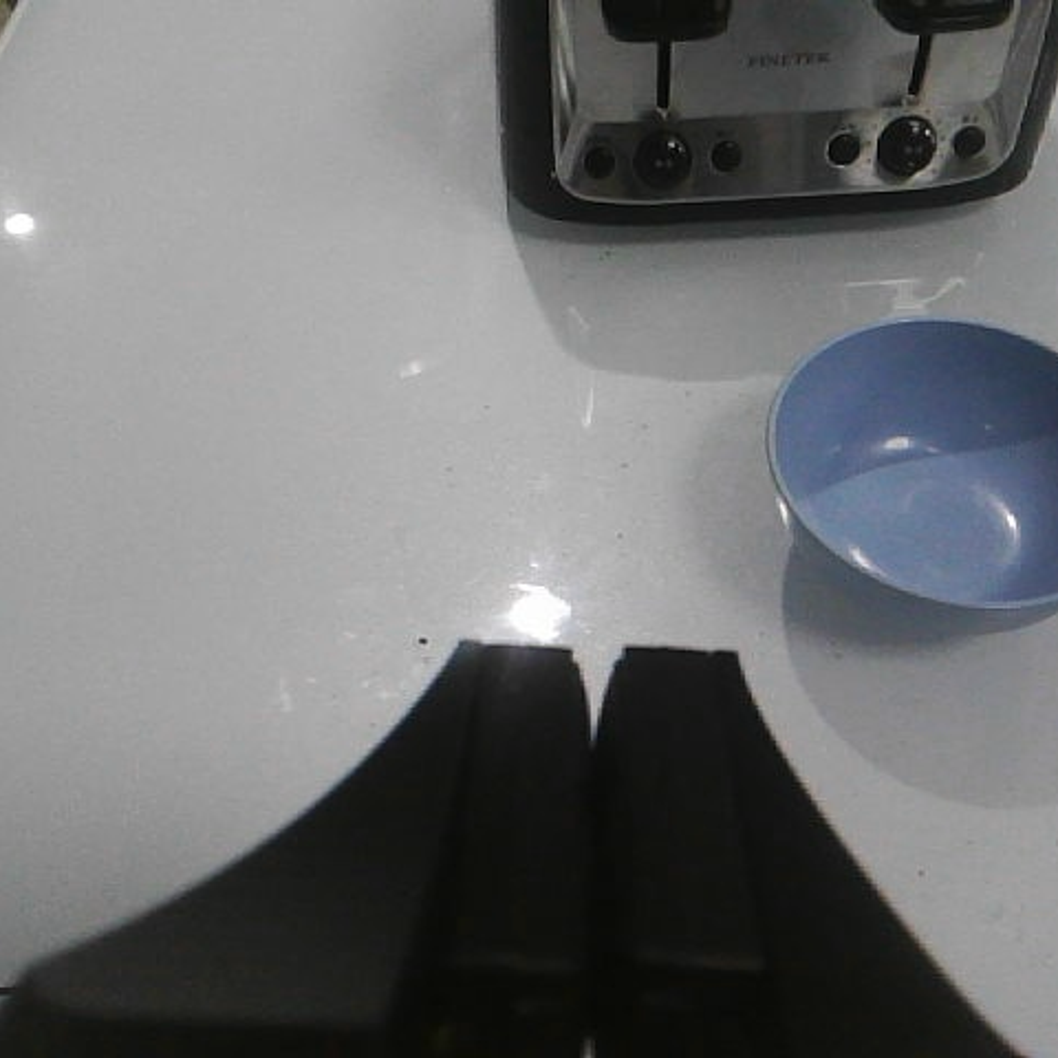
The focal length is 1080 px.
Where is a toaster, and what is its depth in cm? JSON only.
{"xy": [774, 100], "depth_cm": 49.6}
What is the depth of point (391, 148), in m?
0.60
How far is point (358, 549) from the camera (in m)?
0.43
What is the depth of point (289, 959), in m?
0.06
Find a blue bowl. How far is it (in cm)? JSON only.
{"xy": [962, 466], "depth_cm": 44.5}
